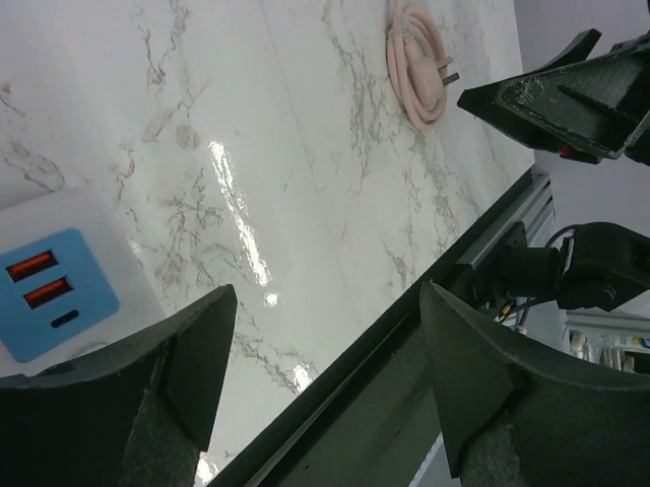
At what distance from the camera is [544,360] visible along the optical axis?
7.9 cm

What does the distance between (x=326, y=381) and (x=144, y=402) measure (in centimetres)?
21.2

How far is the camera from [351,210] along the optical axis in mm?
295

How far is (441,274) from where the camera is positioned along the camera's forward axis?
1.348ft

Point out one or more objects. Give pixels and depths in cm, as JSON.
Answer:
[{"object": "blue USB panel", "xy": [52, 294], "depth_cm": 13.0}]

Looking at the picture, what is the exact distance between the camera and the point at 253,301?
0.228 m

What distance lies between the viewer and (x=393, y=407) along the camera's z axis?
326 millimetres

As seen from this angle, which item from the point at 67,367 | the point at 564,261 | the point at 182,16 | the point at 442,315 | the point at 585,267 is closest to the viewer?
the point at 67,367

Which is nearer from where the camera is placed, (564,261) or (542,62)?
(564,261)

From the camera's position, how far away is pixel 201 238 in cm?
20.4

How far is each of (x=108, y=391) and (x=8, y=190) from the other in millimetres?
124

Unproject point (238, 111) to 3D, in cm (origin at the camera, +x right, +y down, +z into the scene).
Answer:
(-5.2, -7.5, 22.2)

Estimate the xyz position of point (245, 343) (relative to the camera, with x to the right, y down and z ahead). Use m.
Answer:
(-0.048, 0.055, 0.224)

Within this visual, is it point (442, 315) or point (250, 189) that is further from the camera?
point (250, 189)

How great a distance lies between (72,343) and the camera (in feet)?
0.440

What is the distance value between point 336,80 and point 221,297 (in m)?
0.208

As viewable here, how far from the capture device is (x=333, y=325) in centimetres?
27.9

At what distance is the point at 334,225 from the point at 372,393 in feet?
0.440
